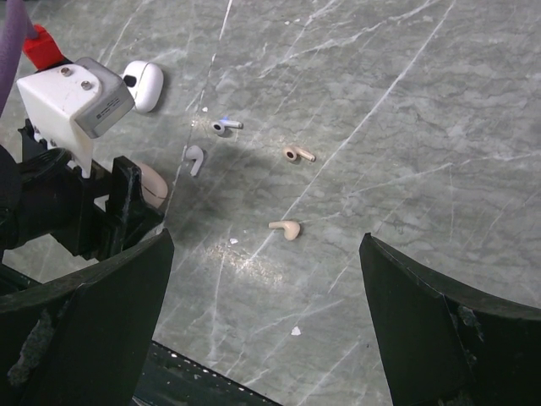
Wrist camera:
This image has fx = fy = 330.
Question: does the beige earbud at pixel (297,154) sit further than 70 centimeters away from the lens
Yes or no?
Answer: No

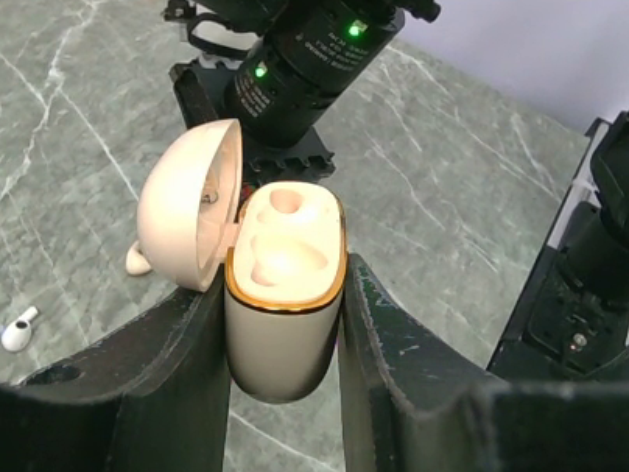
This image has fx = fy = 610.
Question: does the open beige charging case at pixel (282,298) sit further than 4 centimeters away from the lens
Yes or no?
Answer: Yes

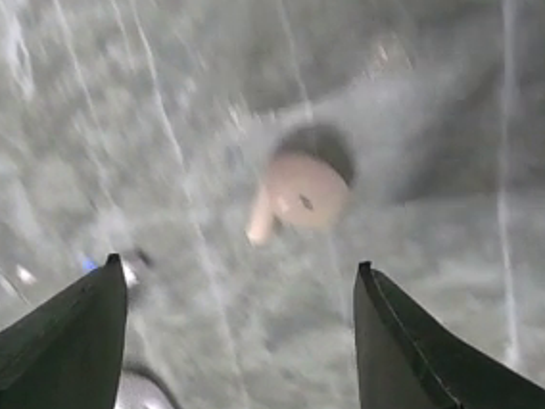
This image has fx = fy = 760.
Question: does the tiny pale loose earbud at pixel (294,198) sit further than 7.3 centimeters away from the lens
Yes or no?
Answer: Yes

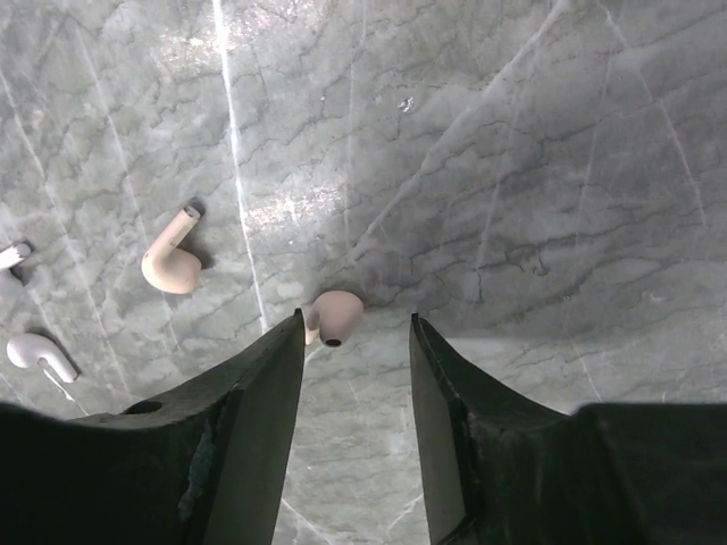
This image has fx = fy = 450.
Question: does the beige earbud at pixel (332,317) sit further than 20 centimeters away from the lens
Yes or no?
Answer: No

